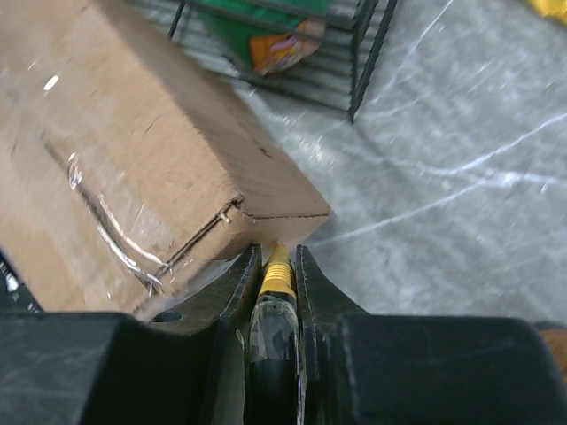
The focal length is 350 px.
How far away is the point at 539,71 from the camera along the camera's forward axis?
0.316 metres

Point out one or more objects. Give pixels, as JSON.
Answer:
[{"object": "express box", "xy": [115, 150]}]

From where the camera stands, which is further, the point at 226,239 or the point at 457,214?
the point at 457,214

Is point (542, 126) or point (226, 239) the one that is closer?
point (226, 239)

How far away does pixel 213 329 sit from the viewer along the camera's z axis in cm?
6.1

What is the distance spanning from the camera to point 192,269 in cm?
14.4

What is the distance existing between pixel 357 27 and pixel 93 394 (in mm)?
200

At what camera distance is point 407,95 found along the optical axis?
0.334m

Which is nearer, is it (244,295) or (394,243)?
(244,295)

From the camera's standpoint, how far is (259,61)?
30.1 cm

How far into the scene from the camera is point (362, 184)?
1.112ft

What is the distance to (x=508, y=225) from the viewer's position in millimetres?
316

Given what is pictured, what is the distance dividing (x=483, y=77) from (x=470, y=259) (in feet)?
0.562

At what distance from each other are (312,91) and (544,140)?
21.9cm

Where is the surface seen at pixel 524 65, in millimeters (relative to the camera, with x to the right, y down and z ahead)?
(217, -134, 318)

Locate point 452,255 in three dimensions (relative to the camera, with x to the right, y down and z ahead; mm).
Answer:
(151, 42, 323)

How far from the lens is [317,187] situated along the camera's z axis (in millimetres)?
345

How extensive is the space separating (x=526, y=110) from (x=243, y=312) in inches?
13.60
